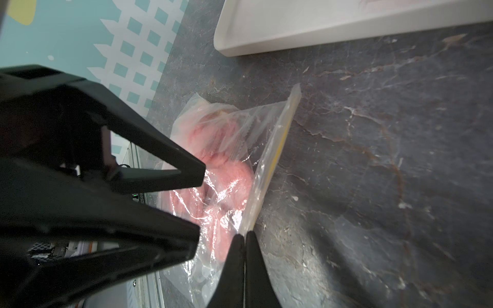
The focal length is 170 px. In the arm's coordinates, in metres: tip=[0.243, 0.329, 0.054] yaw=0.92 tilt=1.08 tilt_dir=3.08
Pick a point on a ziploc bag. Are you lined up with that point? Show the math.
Ziploc bag: pixel (237, 156)
Going straight down, the gripper lands at: (243, 247)
Offset right in the picture: about -0.042 m
Offset up in the picture: about 0.066 m
Picture right, in the arm's axes = (cos(yaw), sin(yaw)) = (cos(0.92), sin(0.92)) = (0.606, 0.796)
Picture up, in the arm's axes = (-sin(yaw), cos(yaw)) = (-0.796, 0.606)
Move = offset right * picture right + offset up * picture up = -0.042 * (0.606, 0.796) + 0.066 * (-0.796, 0.606) = (-0.078, 0.007) m
Goal = tip + move = (0.243, 0.329) + (-0.078, 0.007) = (0.165, 0.336) m
Distance to move = sqrt((-0.078)^2 + 0.007^2) = 0.078 m
Lined up (within 0.02 m)? 0.078 >= 0.02, so no
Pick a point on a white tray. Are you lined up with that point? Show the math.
White tray: pixel (259, 26)
Going straight down, the gripper lands at: (243, 247)
Offset right in the picture: about -0.011 m (measured parallel to the ground, though from here the point appears right of the landing spot)
Offset up in the picture: about 0.206 m
Picture right, in the arm's axes = (cos(yaw), sin(yaw)) = (cos(0.92), sin(0.92)) = (0.606, 0.796)
Picture up, in the arm's axes = (-sin(yaw), cos(yaw)) = (-0.796, 0.606)
Move = offset right * picture right + offset up * picture up = -0.011 * (0.606, 0.796) + 0.206 * (-0.796, 0.606) = (-0.171, 0.116) m
Goal = tip + move = (0.243, 0.329) + (-0.171, 0.116) = (0.072, 0.445) m
Distance to move = sqrt((-0.171)^2 + 0.116^2) = 0.207 m
Lined up (within 0.02 m)? 0.207 >= 0.02, so no
